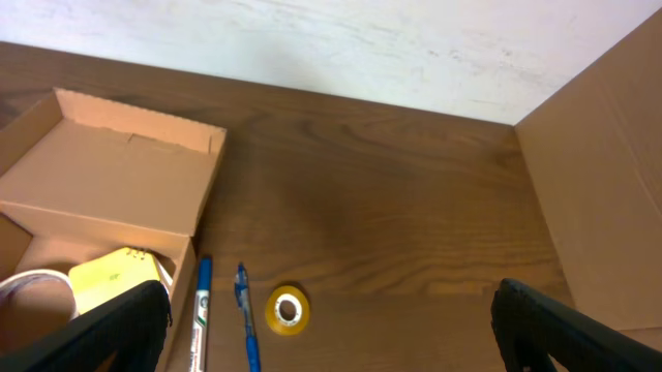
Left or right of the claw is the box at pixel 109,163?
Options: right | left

left

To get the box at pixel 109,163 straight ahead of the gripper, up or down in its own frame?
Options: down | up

down

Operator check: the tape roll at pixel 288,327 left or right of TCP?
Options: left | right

left

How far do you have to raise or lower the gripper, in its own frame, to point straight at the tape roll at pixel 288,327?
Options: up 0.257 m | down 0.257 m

down 0.257 m

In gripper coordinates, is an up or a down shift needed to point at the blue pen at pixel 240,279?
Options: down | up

down

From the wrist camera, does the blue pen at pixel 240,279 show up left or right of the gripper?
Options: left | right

left

